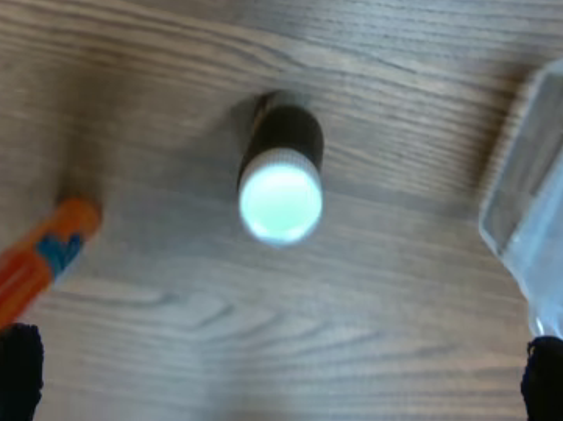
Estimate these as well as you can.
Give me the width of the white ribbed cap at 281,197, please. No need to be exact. approximately 29 millimetres
